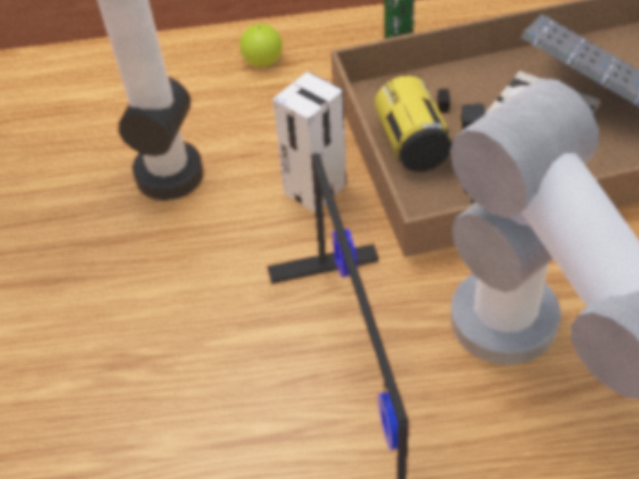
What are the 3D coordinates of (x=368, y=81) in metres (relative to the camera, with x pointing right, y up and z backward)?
(0.084, 0.270, -1.642)

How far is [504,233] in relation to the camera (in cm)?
108.6

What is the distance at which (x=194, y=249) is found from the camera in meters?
1.416

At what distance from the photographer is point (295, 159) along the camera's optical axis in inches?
54.97

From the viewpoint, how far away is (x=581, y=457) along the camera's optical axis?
45.89 inches

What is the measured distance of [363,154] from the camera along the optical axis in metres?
1.511

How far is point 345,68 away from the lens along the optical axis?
5.295 feet

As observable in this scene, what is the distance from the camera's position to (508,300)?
1200mm

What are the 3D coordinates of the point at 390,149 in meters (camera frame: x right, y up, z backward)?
(0.114, 0.144, -1.531)

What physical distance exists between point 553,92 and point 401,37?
59.2cm

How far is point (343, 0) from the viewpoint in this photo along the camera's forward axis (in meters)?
2.113
